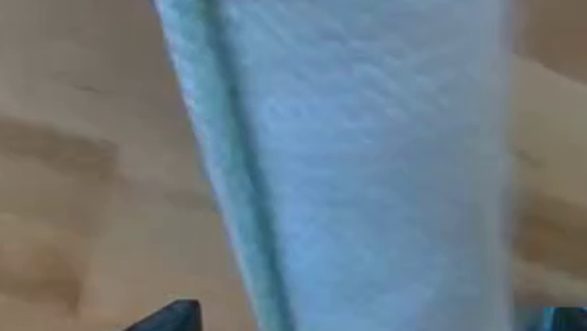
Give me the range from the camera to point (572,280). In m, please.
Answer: It's about 0.160 m away.
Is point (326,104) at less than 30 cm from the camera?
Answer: Yes.
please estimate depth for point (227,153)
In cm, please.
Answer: Around 12.2 cm.
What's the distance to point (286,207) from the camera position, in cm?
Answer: Estimated at 12.4 cm.
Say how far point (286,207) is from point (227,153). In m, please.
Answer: Looks like 0.015 m.
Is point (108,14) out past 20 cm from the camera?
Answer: No.
